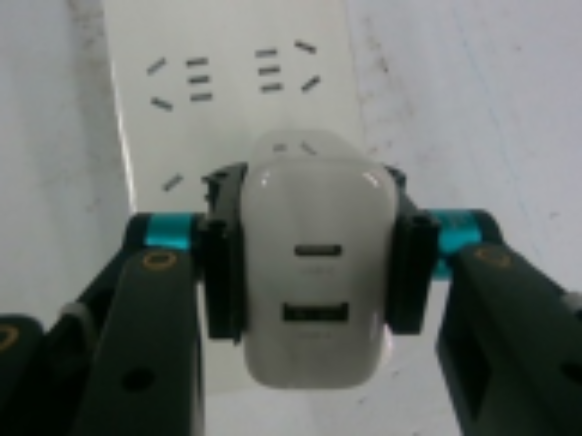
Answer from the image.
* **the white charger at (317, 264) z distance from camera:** 83 mm
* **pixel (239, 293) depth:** 88 mm
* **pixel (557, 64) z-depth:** 184 mm
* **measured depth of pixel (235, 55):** 141 mm
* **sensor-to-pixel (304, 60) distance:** 143 mm
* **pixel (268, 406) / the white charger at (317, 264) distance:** 113 mm
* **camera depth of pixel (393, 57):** 177 mm
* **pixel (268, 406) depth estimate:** 170 mm
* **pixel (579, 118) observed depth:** 184 mm
